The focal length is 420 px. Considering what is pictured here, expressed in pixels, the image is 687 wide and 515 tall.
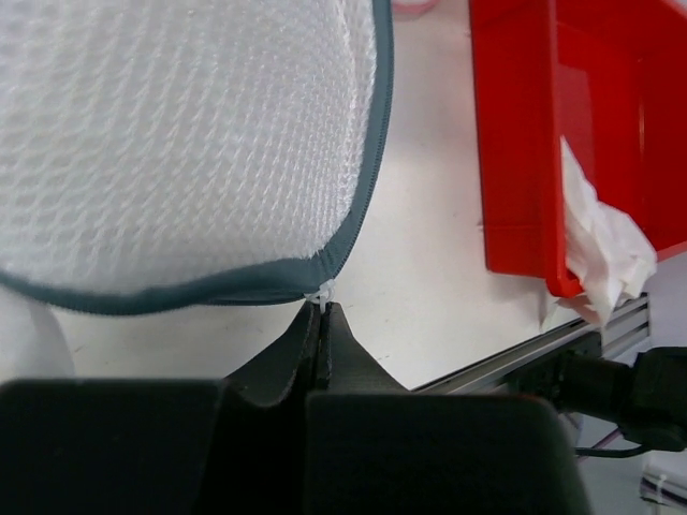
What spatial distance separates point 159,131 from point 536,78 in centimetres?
31.2

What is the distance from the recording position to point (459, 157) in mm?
366

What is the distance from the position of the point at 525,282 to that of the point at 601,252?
0.105 m

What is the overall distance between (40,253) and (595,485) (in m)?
0.680

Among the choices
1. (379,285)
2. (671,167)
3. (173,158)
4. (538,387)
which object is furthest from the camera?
(671,167)

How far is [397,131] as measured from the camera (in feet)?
1.051

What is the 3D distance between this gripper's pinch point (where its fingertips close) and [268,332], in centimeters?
11.9

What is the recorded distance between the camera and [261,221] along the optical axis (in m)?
0.117

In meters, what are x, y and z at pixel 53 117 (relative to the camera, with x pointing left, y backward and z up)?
(0.059, -0.085, 0.029)

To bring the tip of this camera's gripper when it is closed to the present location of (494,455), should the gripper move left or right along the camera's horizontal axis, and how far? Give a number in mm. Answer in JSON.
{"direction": "right", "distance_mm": 17}

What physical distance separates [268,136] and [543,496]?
0.348 feet

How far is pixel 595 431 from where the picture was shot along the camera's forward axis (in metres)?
0.535

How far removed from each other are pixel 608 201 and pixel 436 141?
13.47 inches

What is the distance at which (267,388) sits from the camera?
0.074m

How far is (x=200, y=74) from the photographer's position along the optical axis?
0.335 ft

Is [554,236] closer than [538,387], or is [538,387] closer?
[554,236]

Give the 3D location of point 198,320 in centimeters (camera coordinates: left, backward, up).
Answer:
(8.0, -23.2, -3.3)

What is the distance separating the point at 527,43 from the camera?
322 mm

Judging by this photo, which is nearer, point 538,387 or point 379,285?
point 379,285

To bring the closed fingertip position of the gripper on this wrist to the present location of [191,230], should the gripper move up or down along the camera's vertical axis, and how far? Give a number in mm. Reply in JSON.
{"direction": "up", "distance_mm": 25}

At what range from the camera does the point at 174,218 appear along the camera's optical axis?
0.104 metres

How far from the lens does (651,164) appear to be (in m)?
0.607

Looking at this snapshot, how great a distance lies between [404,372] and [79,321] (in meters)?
0.226

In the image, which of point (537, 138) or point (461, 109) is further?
point (461, 109)

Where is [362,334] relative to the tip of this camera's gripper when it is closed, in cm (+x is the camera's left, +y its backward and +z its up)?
(-2.1, -15.5, -3.6)

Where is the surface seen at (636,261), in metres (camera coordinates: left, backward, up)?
(-0.265, -0.375, -0.001)

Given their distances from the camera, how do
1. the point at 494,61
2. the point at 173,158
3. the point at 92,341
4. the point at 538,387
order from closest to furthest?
the point at 173,158
the point at 92,341
the point at 494,61
the point at 538,387
